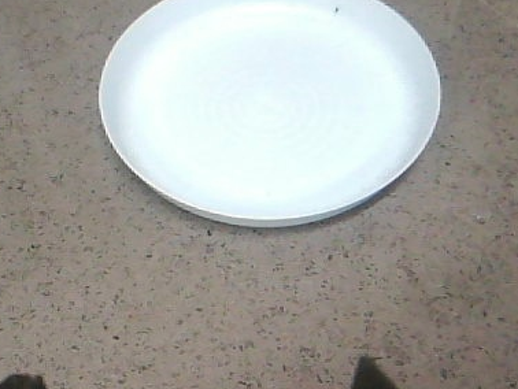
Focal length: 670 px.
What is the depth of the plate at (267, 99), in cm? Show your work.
Real size ≈ 18.2 cm
Edge pixels: (99, 99), (439, 99)
Size in pixels = 439 - 99 = 340 px
Distance from the camera = focal length · real size / size in pixels = 670 · 18.2 / 340 = 35.9 cm
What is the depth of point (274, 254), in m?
0.333
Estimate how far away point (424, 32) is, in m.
0.408
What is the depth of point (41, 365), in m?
0.310
